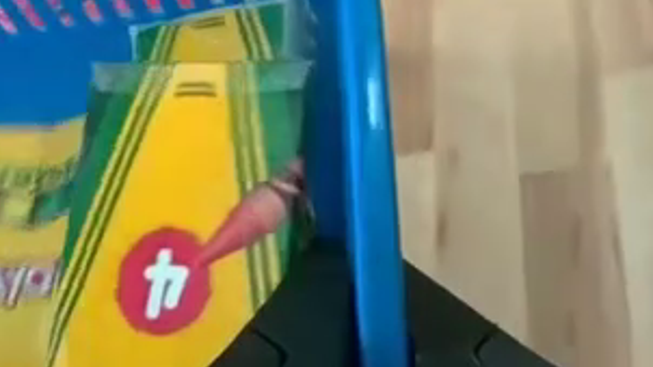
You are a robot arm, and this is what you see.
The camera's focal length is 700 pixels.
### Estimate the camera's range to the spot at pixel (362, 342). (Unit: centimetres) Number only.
8

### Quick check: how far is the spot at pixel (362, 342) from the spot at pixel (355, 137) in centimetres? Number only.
3

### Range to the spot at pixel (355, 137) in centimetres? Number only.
9

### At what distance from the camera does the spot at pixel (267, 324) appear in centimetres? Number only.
8

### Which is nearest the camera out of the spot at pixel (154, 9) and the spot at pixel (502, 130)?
spot at pixel (154, 9)

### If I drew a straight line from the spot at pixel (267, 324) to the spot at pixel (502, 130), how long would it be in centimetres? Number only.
32

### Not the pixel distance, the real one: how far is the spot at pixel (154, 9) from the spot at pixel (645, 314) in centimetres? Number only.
24

